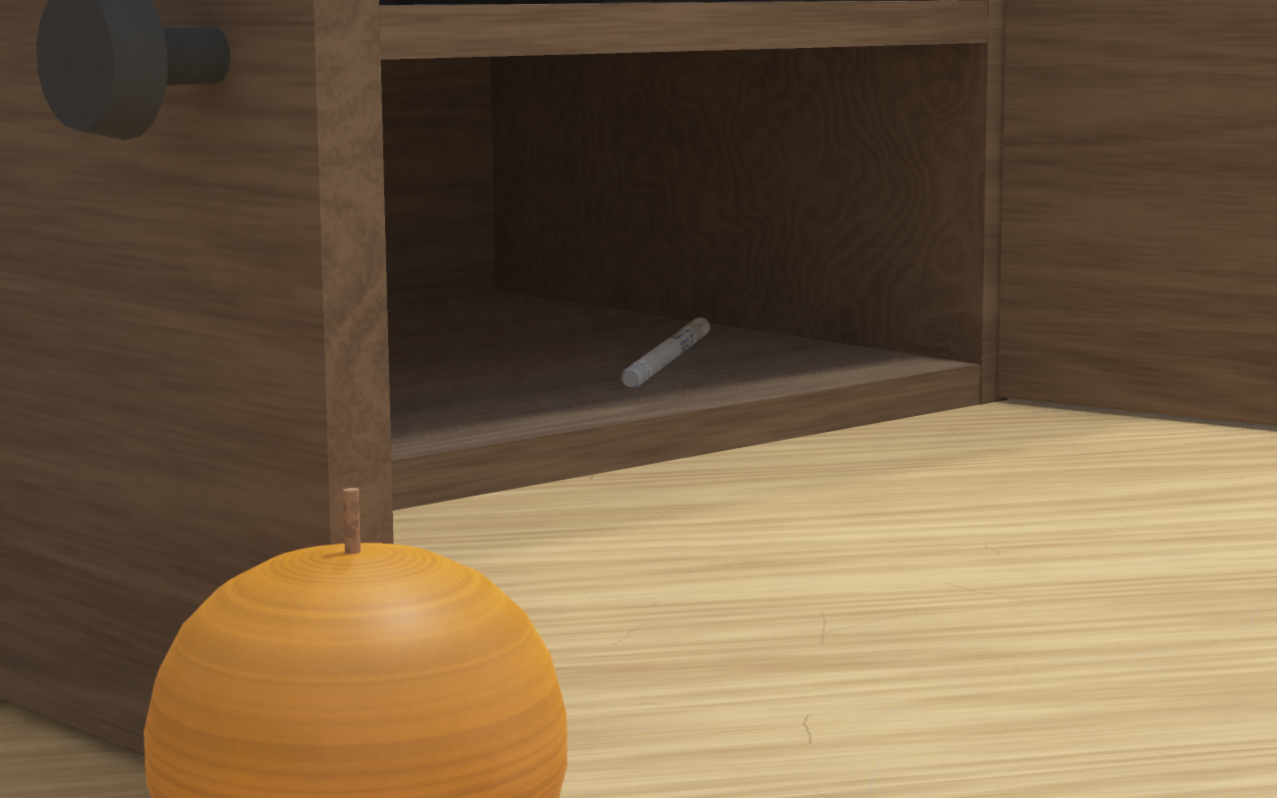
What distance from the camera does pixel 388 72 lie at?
100.1 cm

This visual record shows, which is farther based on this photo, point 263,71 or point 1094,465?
point 1094,465

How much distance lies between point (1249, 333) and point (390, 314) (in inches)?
14.66

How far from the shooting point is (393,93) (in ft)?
3.29

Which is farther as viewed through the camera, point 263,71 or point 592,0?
point 592,0

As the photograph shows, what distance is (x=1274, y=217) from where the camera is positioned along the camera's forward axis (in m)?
0.77

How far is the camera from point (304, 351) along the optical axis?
1.288 feet

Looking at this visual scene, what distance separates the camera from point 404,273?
3.346 ft

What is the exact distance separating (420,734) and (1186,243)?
0.52m

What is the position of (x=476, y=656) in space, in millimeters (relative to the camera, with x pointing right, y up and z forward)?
(-25, -39, 344)

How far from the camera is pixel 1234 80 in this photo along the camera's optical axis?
0.77 metres

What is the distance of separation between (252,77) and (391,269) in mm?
624

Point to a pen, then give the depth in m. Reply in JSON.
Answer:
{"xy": [663, 353], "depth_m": 0.823}

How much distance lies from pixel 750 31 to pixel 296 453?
0.38 metres

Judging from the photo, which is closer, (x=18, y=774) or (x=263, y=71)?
(x=263, y=71)

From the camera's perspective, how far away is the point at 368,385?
396 millimetres

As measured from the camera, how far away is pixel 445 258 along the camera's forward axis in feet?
3.39

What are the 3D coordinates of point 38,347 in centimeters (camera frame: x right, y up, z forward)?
(-12.0, 1.0, 45.4)
